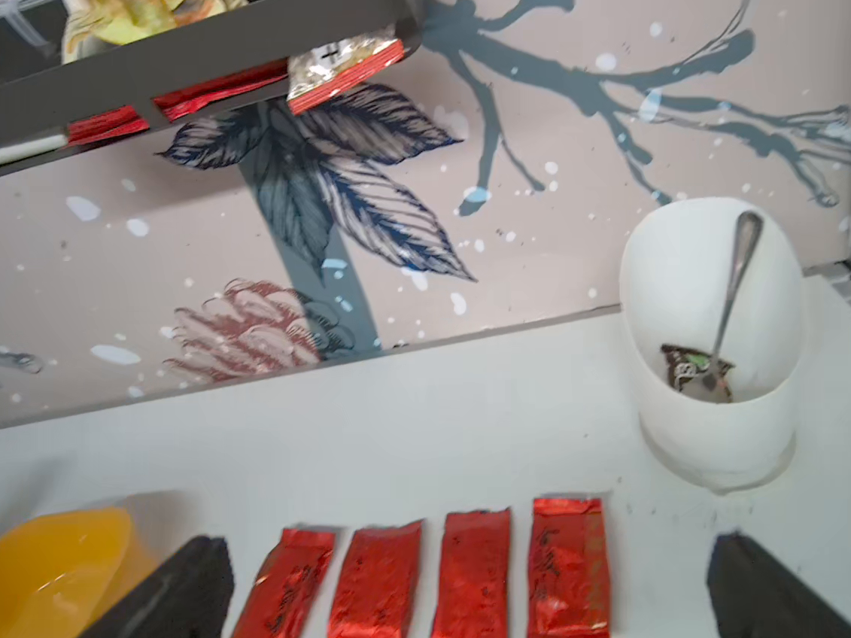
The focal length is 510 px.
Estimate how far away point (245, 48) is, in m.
0.329
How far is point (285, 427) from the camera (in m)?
0.567
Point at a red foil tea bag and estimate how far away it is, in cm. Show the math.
Location: (369, 622)
Endpoints: (337, 588), (413, 600)
Apparent span = sqrt((413 - 337)**2 + (600 - 588)**2) = 77 px
True span ~ 5.9 cm
Distance = focal length * true span / apparent span = 510 * 5.9 / 77 = 39.1 cm
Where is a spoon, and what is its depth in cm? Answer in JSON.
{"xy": [751, 224], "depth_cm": 35.9}
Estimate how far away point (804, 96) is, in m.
0.517
